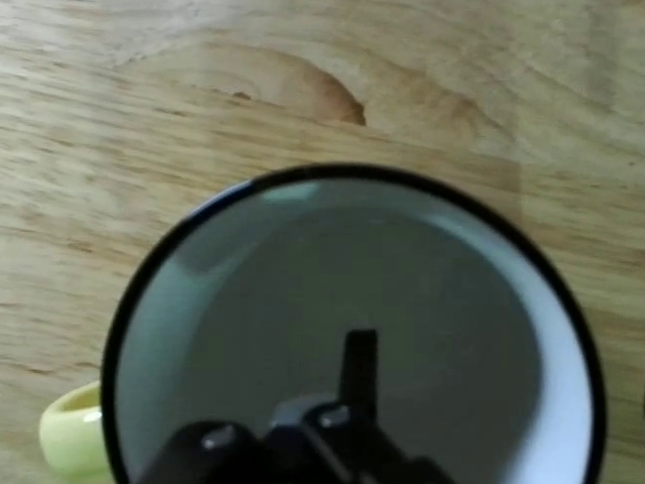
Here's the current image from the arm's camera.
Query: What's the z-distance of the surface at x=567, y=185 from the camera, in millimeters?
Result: 208 millimeters
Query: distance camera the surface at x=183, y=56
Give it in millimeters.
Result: 224 millimeters
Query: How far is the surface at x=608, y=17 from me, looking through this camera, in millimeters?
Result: 202 millimeters
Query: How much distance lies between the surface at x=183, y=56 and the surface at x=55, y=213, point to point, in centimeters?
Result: 6.3 centimeters
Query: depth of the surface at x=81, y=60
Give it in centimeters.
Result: 23.0 centimeters
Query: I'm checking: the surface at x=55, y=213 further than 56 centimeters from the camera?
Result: Nope
